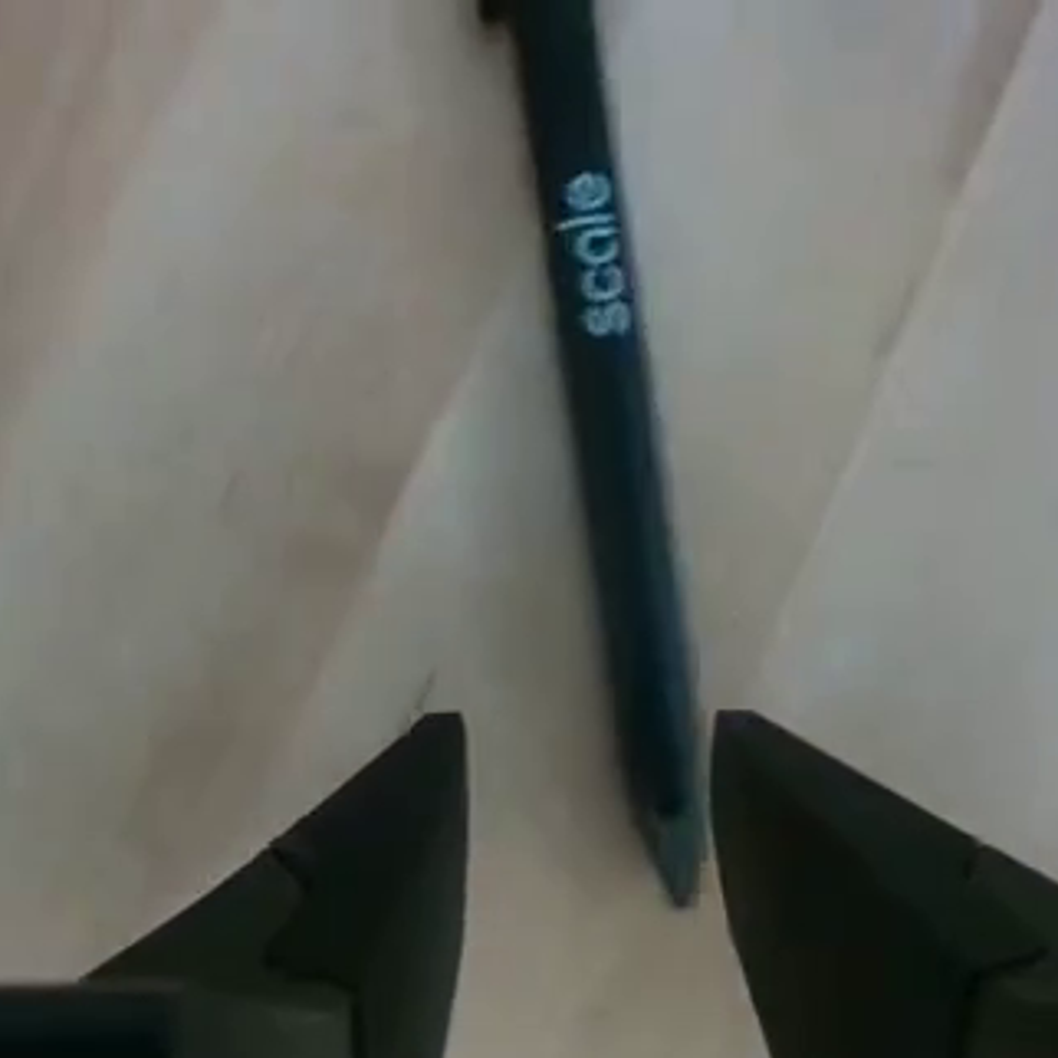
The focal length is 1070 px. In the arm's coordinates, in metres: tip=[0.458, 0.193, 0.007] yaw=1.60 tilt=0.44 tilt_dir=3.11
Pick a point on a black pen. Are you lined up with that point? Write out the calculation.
Black pen: at (652, 671)
Where the gripper would land: (600, 758)
Gap right in the picture ~ 0.005 m
Gap up in the picture ~ 0.010 m
Picture right, in the arm's axes = (cos(yaw), sin(yaw)) = (cos(1.60), sin(1.60)) = (-0.029, 1.000)
Picture up, in the arm's axes = (-sin(yaw), cos(yaw)) = (-1.000, -0.029)
Move = gap right * picture right + gap up * picture up = 0.005 * (-0.029, 1.000) + 0.010 * (-1.000, -0.029) = (-0.010, 0.005) m
Target = tip + move = (0.458, 0.193) + (-0.010, 0.005) = (0.448, 0.198) m
Length of the move = sqrt((-0.010)**2 + 0.005**2) = 0.011 m
Lined up (within 0.02 m)? 0.011 < 0.02, so yes
